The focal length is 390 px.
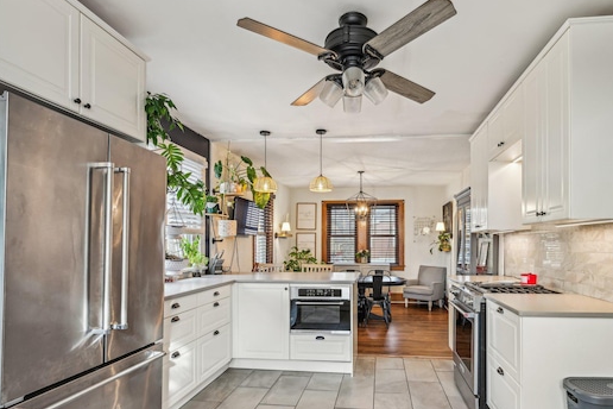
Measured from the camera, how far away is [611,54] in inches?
77.9

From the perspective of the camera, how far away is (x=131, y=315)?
6.86ft

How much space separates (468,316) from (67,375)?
8.18 ft

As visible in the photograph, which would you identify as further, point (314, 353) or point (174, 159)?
point (314, 353)

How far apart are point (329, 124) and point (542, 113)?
218 centimetres

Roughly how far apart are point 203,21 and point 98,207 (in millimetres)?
1181

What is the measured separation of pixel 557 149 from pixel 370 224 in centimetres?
663

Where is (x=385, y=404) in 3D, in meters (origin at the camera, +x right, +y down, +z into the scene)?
(0.61, 1.55, 2.95)

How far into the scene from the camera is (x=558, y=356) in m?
1.94

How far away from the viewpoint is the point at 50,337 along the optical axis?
5.33 ft

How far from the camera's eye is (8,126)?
1496 millimetres

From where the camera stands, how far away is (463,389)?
2.99 meters

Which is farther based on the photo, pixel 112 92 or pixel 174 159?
pixel 174 159

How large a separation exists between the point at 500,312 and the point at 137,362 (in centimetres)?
213

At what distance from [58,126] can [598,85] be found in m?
2.56

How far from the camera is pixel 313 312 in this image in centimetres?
371

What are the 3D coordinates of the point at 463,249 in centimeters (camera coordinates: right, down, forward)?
(229, 65, 558)

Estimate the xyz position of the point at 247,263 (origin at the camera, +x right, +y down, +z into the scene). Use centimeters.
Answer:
(-88, 90, 602)

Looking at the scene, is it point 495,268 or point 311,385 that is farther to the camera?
point 495,268

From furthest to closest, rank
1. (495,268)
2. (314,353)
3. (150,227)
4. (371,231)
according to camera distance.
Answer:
(371,231) → (495,268) → (314,353) → (150,227)

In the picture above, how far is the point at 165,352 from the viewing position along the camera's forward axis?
2.42 meters

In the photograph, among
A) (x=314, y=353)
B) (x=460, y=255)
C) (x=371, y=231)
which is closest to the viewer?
(x=314, y=353)

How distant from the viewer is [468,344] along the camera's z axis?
9.46 ft
